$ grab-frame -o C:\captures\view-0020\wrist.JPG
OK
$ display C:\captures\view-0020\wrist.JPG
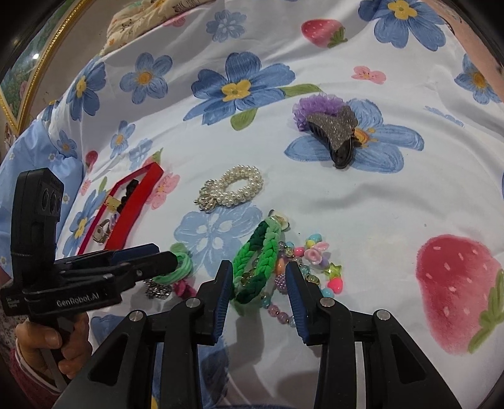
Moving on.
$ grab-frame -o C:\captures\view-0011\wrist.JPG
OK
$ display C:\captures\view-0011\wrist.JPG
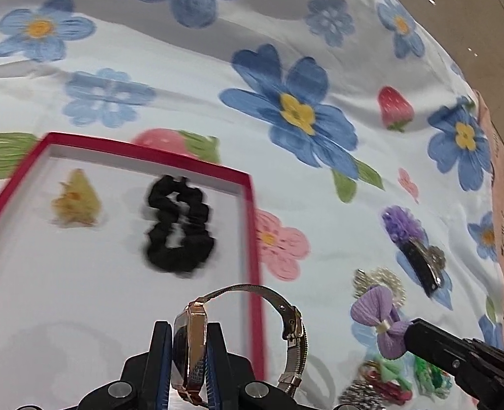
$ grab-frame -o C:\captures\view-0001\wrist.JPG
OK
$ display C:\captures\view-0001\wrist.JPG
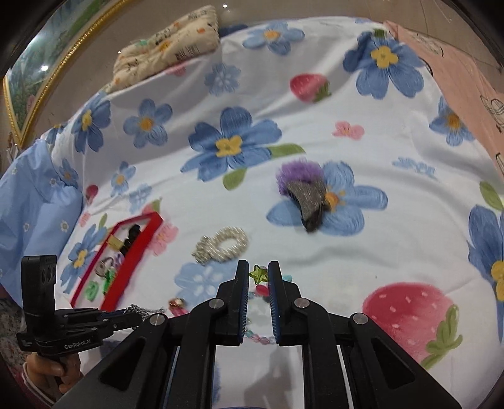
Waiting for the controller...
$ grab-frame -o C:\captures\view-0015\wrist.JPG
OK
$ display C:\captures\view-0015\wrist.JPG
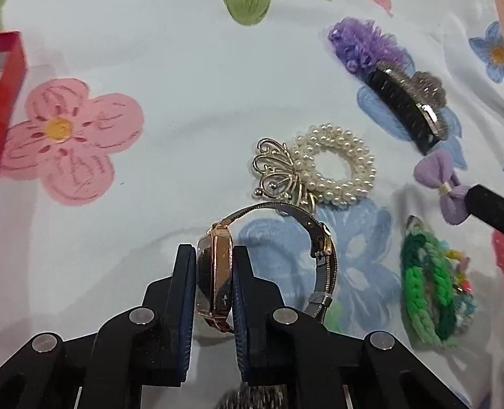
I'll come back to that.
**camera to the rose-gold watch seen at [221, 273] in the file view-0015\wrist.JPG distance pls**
11 cm

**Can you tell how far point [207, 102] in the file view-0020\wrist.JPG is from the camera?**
42 cm

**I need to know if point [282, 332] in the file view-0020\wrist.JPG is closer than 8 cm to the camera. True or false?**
false

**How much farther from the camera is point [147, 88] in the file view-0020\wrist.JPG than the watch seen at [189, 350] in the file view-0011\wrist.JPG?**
31 cm

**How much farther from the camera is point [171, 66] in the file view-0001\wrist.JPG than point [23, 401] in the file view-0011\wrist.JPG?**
32 cm

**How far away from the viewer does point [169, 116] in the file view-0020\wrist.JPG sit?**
46 cm

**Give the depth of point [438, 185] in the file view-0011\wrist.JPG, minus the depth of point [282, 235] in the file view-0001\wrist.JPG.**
40 cm

